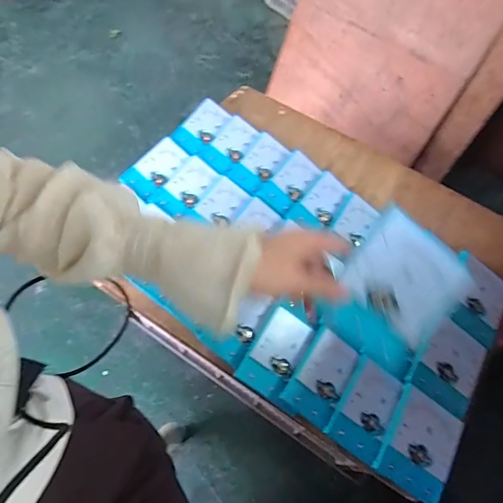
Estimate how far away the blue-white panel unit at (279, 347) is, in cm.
53.2
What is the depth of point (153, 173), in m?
0.658
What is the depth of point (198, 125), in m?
0.702
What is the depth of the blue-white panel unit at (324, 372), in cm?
52.9
